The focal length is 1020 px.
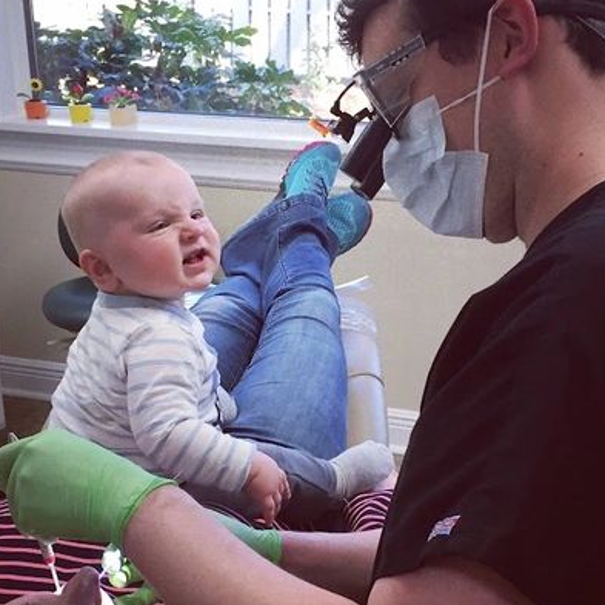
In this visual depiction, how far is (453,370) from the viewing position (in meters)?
0.81

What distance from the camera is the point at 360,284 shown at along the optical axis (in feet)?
6.67

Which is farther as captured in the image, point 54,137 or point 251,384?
point 54,137

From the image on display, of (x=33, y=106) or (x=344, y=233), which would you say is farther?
(x=33, y=106)

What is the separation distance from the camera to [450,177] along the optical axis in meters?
1.01

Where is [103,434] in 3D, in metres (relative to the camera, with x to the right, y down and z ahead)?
(-0.27, 0.18, 1.40)

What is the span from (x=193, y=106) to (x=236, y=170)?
0.33 metres

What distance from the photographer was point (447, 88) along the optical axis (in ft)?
3.05

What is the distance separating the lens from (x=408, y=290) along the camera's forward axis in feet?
8.82

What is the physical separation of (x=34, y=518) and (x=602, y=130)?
623 millimetres

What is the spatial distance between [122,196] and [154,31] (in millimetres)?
1677

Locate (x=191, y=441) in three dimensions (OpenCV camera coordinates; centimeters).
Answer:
(-14, 18, 131)

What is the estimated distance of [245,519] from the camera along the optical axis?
1.35 meters

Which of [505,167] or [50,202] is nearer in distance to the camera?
[505,167]

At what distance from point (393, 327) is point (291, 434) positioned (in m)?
1.27

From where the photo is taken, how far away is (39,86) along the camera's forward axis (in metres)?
3.02

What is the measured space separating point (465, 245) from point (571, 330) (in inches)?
76.6

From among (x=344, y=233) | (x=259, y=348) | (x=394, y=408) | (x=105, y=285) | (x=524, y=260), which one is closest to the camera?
(x=524, y=260)

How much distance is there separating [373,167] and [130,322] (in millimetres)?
412

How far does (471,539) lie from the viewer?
67 cm

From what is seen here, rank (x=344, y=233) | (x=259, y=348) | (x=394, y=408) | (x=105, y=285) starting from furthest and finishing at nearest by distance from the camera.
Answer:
(x=394, y=408) > (x=344, y=233) > (x=259, y=348) > (x=105, y=285)

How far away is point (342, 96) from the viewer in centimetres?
120

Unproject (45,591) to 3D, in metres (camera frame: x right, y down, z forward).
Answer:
(-0.26, 0.29, 1.04)
